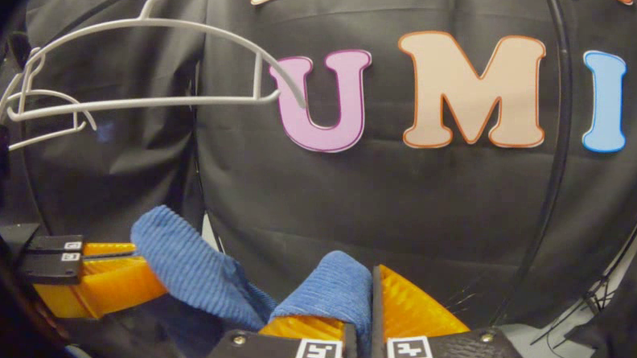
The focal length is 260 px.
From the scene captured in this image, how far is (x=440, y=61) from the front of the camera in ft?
1.49

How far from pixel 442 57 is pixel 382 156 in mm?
300

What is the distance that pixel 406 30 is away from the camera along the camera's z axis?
0.47 m

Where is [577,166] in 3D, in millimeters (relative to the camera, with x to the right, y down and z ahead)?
(620, -19, 379)

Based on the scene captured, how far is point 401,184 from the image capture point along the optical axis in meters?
0.59

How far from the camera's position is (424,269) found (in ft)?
2.04

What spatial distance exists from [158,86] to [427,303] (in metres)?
0.86

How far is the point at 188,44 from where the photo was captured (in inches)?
26.33

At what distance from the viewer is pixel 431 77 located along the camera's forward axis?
0.48m

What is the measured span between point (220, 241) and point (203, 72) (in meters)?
0.70

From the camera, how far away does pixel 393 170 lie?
0.59 m

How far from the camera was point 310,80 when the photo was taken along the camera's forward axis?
613 millimetres

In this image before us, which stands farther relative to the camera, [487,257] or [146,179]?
[146,179]

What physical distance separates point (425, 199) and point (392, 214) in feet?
0.31

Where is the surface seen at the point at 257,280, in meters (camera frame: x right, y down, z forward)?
(-0.248, 0.443, 0.908)

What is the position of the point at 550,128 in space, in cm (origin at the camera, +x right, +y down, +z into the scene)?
(52.3, -12.5, 39.4)

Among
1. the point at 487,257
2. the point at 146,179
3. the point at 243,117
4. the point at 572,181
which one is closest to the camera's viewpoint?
the point at 572,181

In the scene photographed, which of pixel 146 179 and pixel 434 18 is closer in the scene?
pixel 434 18

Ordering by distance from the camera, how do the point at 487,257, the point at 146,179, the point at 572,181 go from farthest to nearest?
the point at 146,179, the point at 487,257, the point at 572,181

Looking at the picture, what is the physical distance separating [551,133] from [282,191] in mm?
731

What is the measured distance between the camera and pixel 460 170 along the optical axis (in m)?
0.53

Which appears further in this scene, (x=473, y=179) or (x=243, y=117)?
(x=243, y=117)

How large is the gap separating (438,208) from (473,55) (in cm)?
41.9
